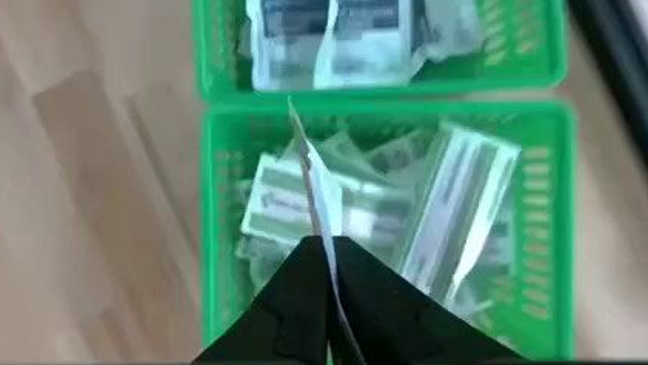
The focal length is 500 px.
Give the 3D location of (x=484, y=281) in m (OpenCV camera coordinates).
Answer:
(0.072, 0.045, 0.233)

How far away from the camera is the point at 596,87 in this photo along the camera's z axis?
269 millimetres

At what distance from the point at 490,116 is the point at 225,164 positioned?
0.12 m

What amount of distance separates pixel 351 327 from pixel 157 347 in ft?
0.68

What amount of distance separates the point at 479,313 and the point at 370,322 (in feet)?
0.58

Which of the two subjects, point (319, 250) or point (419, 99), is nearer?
point (319, 250)

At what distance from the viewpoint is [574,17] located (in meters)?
0.26

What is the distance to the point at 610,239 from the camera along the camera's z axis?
0.27m

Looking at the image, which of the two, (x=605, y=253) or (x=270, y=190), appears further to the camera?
(x=605, y=253)

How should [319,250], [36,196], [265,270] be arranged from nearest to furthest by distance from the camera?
[319,250] < [265,270] < [36,196]

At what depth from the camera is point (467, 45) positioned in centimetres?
25.3

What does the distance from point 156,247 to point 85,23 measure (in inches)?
4.83

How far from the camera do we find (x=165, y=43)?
25.2 centimetres

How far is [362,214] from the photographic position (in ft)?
0.71

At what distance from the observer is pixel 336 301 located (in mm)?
87

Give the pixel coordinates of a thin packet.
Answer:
[311,185]

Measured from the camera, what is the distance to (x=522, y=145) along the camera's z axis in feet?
0.75

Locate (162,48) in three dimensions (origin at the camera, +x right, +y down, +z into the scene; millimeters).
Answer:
(-85, -70, 252)
